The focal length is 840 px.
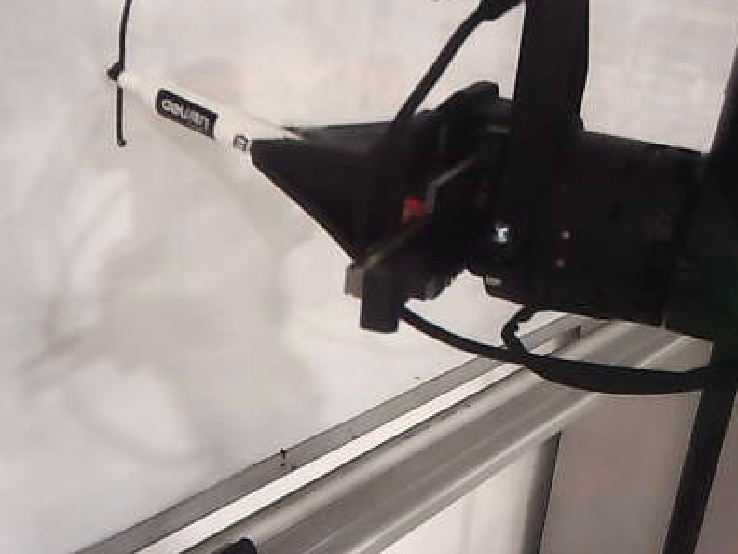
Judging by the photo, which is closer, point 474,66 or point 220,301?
point 220,301

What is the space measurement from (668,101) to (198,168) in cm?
52.7

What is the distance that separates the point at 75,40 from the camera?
33.4 cm

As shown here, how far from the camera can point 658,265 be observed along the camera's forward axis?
252 millimetres

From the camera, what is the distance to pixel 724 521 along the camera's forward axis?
4.225ft

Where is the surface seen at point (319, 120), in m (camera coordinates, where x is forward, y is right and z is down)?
(0.449, -0.026, -0.083)

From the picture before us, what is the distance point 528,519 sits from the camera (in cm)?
155.5

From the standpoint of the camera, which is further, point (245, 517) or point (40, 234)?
point (245, 517)

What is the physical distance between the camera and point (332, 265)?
49.6cm

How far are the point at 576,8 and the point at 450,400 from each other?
435 mm

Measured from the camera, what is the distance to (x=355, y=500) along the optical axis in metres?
0.540

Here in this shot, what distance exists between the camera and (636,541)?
137.8 centimetres

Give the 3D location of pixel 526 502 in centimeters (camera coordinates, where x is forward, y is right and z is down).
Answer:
(152.7, 28.6, 41.0)

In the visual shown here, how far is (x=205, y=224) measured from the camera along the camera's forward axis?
414 millimetres

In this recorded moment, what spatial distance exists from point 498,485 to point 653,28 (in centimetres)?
91.9

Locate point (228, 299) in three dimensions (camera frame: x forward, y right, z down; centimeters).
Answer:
(44.1, -7.4, 1.2)

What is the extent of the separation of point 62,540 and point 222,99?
0.746 ft

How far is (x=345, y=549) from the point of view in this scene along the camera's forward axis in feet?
1.618

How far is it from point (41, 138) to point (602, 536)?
132.0cm

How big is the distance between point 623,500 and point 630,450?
0.094 metres

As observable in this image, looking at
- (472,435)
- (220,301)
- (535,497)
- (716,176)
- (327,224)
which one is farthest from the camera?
(535,497)

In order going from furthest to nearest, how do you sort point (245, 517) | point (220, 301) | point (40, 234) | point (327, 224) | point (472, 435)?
1. point (472, 435)
2. point (245, 517)
3. point (220, 301)
4. point (40, 234)
5. point (327, 224)

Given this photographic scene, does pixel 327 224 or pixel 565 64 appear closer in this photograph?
pixel 565 64
